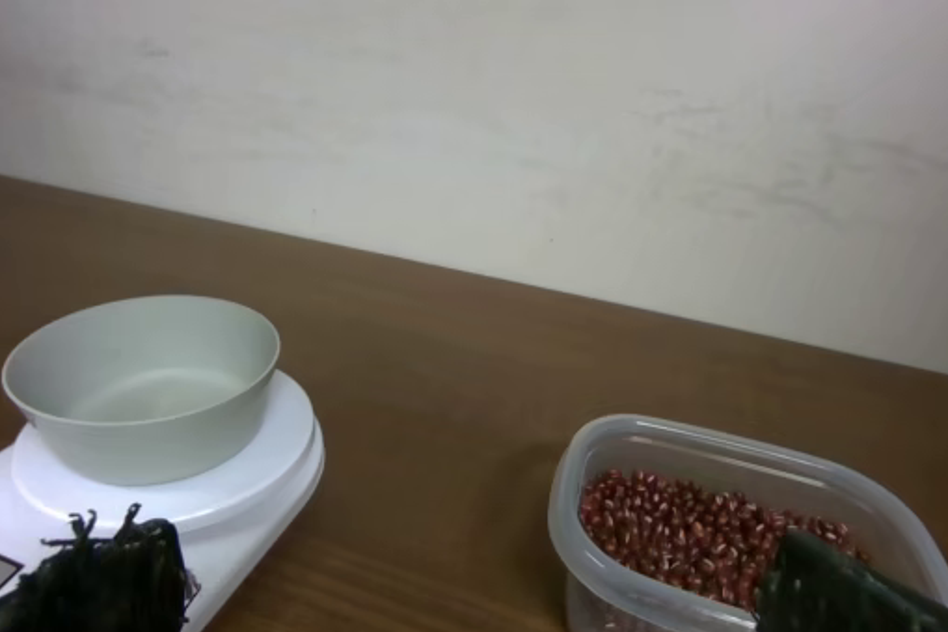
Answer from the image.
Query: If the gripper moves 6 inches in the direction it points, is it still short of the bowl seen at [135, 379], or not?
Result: Yes.
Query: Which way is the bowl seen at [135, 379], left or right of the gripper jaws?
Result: Left.
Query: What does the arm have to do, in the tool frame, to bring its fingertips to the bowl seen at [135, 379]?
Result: Left 7.8 inches, down 3.7 inches, forward 8.9 inches.
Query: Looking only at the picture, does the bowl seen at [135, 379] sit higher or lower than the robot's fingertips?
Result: Higher.
